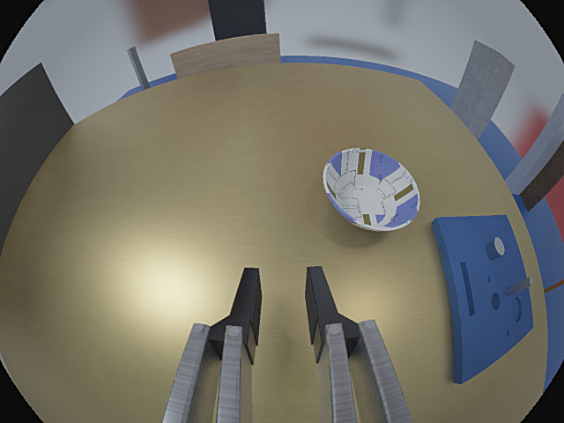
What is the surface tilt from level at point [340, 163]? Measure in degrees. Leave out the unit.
63

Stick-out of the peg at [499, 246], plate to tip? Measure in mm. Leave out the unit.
18

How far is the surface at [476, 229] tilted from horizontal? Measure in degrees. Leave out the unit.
0

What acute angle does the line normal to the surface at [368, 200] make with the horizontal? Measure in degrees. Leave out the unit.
90

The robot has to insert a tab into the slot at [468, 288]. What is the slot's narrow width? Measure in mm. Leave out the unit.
11

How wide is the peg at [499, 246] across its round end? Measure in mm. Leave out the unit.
25

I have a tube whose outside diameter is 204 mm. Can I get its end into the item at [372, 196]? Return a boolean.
false

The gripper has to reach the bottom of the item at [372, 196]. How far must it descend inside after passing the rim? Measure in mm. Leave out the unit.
39

